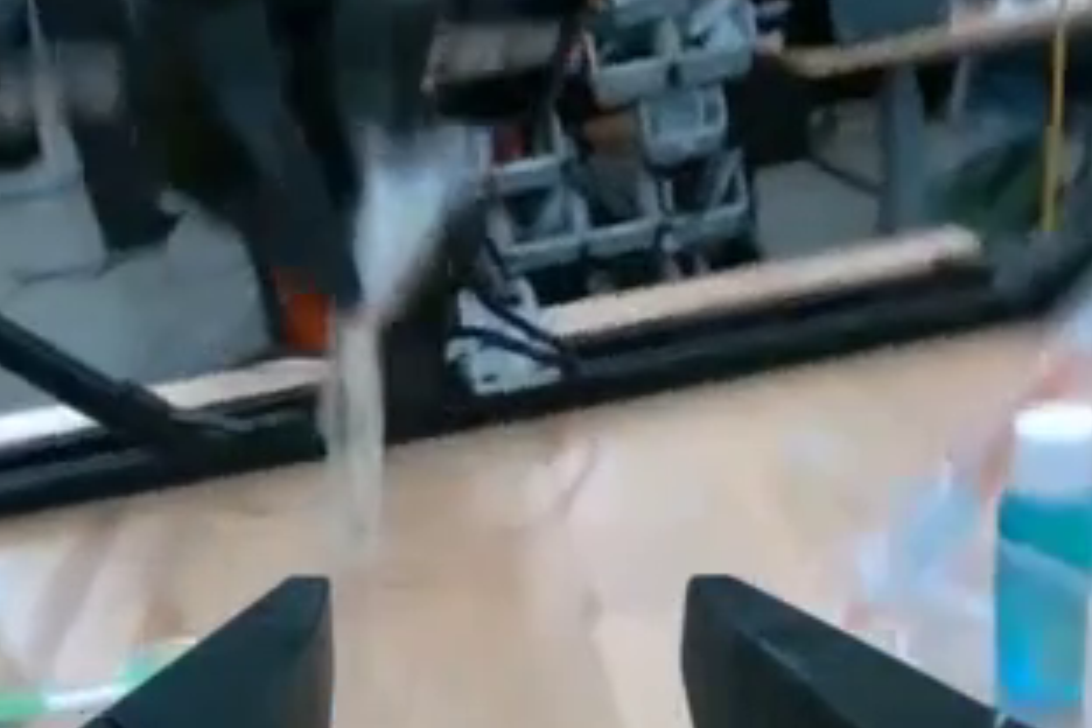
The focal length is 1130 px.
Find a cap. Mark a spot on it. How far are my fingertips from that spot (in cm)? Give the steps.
Where the fingertips would meet: pixel (506, 617), depth: about 10.9 cm
Cap: pixel (1058, 470), depth: about 32.2 cm
Forward = object depth - fingertip depth = 32.2 - 10.9 = 21.3 cm
Right of the fingertips: about 17.9 cm
Down from the fingertips: about -0.5 cm
Total distance = sqrt(forward^2 + right^2 + down^2) = sqrt(21.3^2 + 17.9^2 + (-0.5)^2) = 27.8 cm
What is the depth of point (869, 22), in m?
1.991
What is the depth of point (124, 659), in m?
0.494
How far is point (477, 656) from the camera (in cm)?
44.5
